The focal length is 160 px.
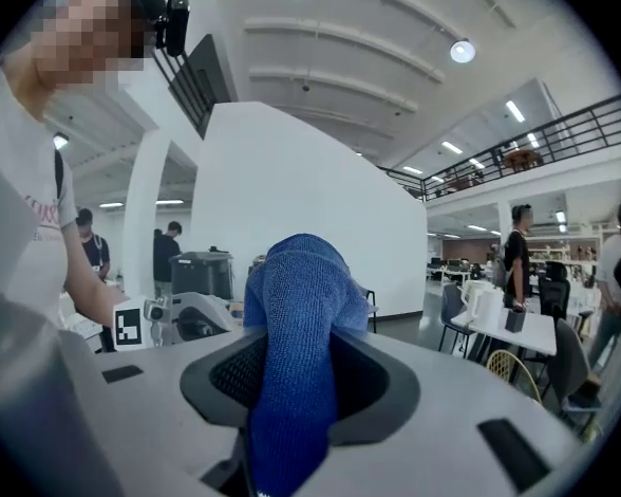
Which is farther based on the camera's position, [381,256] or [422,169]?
[422,169]

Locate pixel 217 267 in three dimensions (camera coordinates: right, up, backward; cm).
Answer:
(-90.3, -18.2, -139.8)

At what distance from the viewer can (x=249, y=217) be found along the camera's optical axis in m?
2.021

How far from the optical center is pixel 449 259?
20.701 ft

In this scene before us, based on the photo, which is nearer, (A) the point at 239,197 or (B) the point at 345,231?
(A) the point at 239,197

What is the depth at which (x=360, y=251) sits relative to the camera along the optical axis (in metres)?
2.352

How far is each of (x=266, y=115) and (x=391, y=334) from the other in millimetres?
3902

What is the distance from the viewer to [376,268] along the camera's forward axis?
7.917ft

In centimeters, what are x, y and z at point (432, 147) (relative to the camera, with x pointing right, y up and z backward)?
(482.3, 390.4, -480.2)

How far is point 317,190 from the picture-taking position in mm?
2221

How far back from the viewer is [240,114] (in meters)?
2.029

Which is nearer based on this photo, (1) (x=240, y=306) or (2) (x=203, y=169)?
(1) (x=240, y=306)

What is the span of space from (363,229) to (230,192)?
2.006 meters

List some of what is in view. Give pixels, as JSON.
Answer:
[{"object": "cloth", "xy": [306, 277]}]

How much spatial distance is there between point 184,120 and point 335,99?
5.011 m

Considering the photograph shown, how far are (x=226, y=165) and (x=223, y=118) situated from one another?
0.953 m

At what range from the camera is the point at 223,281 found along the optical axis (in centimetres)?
147.8

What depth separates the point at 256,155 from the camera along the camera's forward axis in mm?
2062
